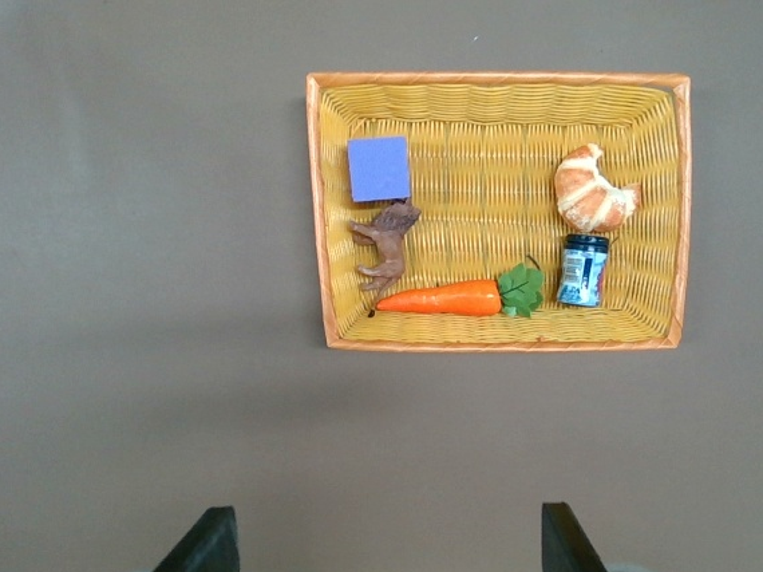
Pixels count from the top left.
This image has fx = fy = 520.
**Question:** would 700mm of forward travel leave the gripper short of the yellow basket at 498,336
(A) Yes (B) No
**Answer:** (B)

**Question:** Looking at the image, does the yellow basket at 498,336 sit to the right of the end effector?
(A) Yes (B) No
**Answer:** (A)

